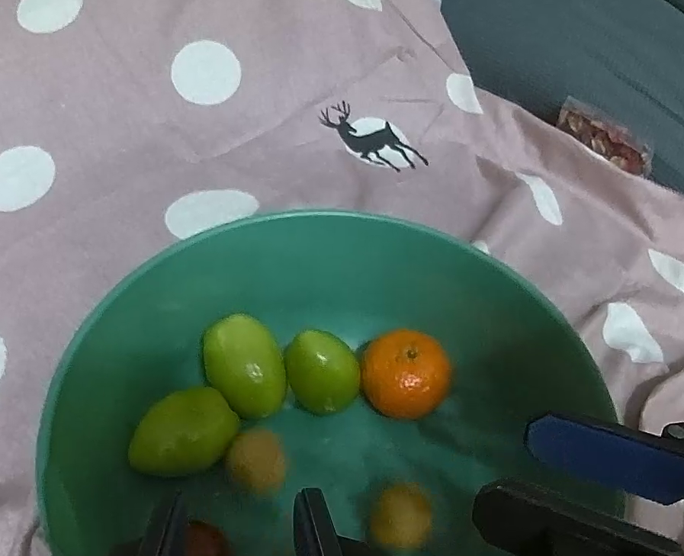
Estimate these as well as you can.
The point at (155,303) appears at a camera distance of 18 centimeters.
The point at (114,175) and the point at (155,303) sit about 22 centimeters from each other.
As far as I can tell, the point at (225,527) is 17 centimeters from the camera.
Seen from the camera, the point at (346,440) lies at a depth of 21 centimeters.
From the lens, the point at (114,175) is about 35 centimeters away.
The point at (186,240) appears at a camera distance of 19 centimeters.
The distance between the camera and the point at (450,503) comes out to 19 centimeters.
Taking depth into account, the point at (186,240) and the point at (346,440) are 12 centimeters apart.
